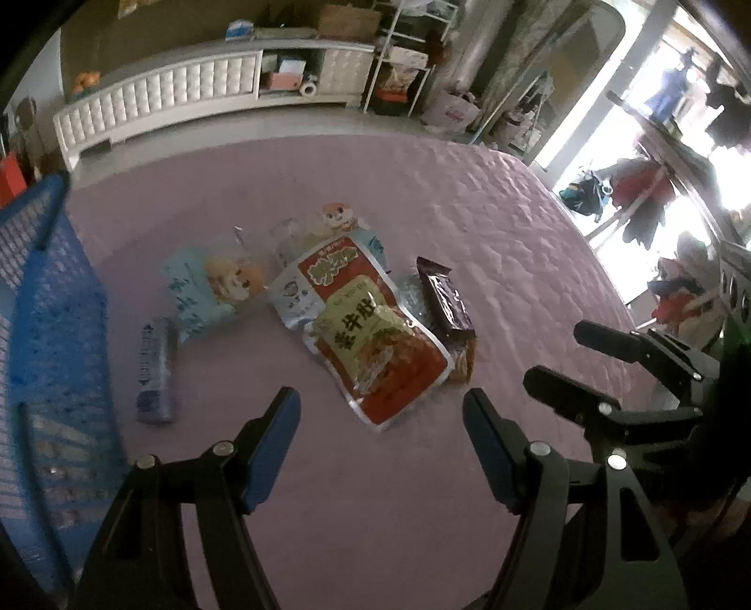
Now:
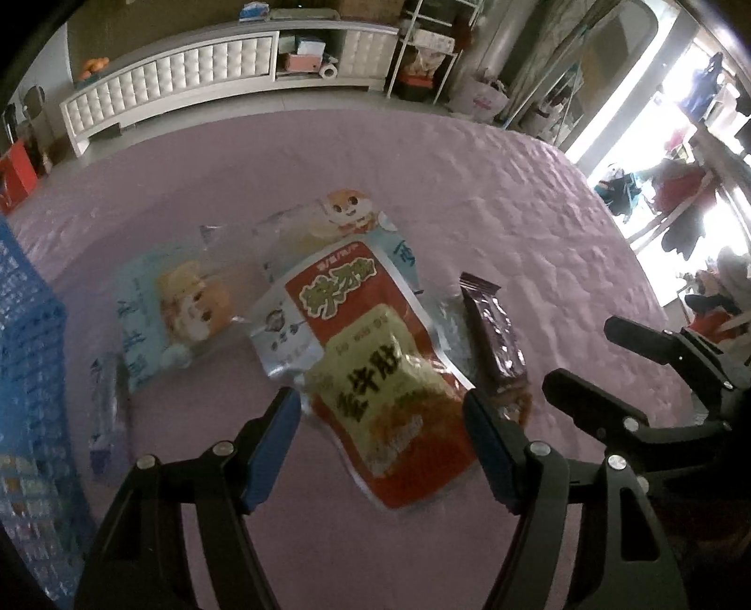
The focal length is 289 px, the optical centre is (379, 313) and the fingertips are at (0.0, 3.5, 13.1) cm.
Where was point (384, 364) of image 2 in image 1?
[365, 311]
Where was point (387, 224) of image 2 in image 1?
[364, 225]
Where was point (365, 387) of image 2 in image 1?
[353, 326]
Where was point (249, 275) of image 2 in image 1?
[269, 261]
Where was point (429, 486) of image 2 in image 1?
[402, 401]
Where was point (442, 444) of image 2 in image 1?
[408, 367]
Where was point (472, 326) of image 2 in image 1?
[426, 293]
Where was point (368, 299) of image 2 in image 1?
[353, 272]
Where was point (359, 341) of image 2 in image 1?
[348, 297]
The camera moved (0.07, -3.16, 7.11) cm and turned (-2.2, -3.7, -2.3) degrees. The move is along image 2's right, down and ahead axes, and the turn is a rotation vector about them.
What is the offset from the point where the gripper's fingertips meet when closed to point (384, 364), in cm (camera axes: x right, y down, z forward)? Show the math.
Match in image 1: (365, 311)
Lens distortion: small
Corrected for the turn = (365, 311) rotated by (2.2, 3.7, 2.3) degrees = (384, 300)
Disparity in y = 300 - 364 = -64 px
Pixels from centre = 300 - 313 = -13 px
Depth = (focal length · move down - pixels from centre · move ahead) / disparity = (289 · (-3.16) - (-13) · 7.11) / (-64) = (-913.24 - (-92.43)) / (-64) = -820.81 / (-64) = 12.8 cm
Right of the camera = (x - centre x) · depth / focal length = (384 - 379) · 12.8 / 289 = 0.2 cm
Down from the camera = (y - centre y) · depth / focal length = (364 - 313) · 12.8 / 289 = 2.3 cm
Offset = (right, down, depth) - fingertips = (0.2, 2.3, 12.8) - (0.0, 3.5, 13.1) = (0.2, -1.2, -0.3) cm
Between the fingers? maybe
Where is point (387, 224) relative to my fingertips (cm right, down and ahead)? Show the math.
Match in image 1: (364, 225)
Lens distortion: too large to triangulate
Depth by eye ≈ 15.9 cm
Right of the camera ≈ 0.4 cm
Down from the camera ≈ -5.1 cm
Offset = (right, down, depth) - fingertips = (0.4, -5.1, 15.9) - (0.0, 3.5, 13.1) = (0.4, -8.6, 2.8) cm
Between the fingers? no
